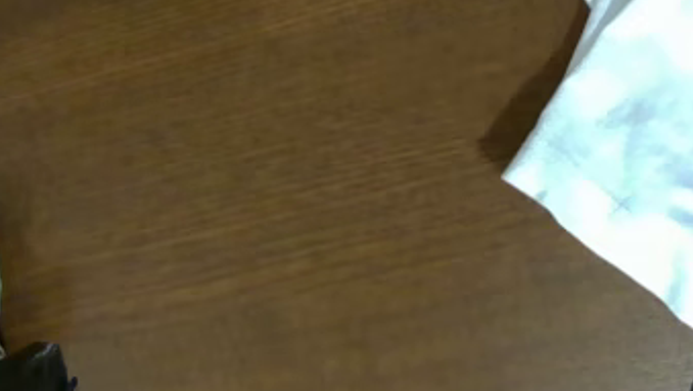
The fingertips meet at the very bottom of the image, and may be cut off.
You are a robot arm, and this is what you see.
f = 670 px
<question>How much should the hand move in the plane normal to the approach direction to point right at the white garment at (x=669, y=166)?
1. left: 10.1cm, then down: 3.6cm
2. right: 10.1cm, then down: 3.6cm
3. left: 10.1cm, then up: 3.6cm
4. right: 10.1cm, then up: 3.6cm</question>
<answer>2. right: 10.1cm, then down: 3.6cm</answer>
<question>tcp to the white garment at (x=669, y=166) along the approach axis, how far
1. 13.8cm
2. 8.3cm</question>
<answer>1. 13.8cm</answer>
